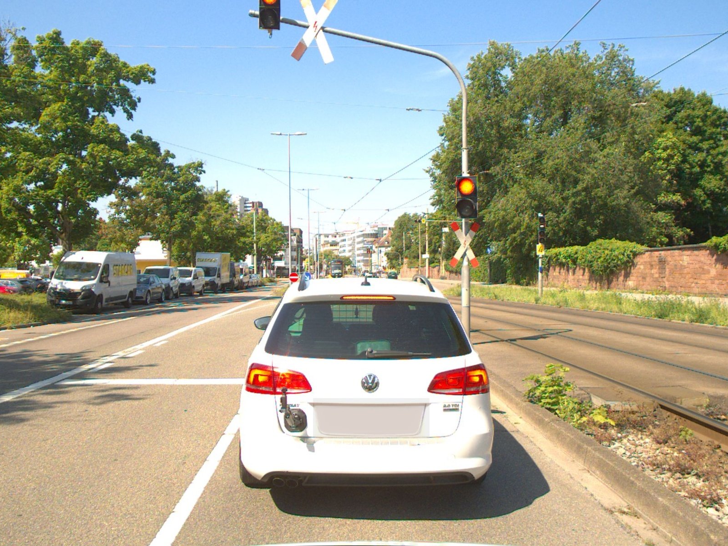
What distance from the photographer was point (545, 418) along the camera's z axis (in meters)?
7.26

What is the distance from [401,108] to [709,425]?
15.2m

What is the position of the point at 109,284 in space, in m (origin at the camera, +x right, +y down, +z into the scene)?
(-10.79, 0.46, 31.02)

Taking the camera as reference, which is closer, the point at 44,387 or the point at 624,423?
the point at 624,423

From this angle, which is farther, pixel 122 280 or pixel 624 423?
pixel 122 280

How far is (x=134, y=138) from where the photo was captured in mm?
35384

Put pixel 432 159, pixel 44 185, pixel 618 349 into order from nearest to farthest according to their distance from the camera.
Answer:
pixel 618 349, pixel 44 185, pixel 432 159

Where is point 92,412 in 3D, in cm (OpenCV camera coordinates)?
(-293, 143, 790)

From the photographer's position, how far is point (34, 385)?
9.77m

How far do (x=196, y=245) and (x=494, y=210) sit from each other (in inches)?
1065

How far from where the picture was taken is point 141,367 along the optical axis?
11.6m

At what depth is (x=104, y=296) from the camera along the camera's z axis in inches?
1199

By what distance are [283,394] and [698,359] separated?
8531 millimetres

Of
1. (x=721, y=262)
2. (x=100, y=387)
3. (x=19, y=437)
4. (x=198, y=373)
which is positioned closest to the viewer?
(x=19, y=437)

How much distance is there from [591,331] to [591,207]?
3695 centimetres

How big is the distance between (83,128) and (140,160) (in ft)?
9.57

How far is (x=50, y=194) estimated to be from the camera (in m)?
32.6

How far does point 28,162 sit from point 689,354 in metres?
27.4

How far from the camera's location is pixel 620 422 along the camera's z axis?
6.87 metres

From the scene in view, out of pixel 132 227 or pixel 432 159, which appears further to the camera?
pixel 432 159

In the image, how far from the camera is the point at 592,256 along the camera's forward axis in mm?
40785

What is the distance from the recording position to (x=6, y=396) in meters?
8.82

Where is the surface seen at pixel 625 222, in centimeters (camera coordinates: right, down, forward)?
(2212, -410, 6246)
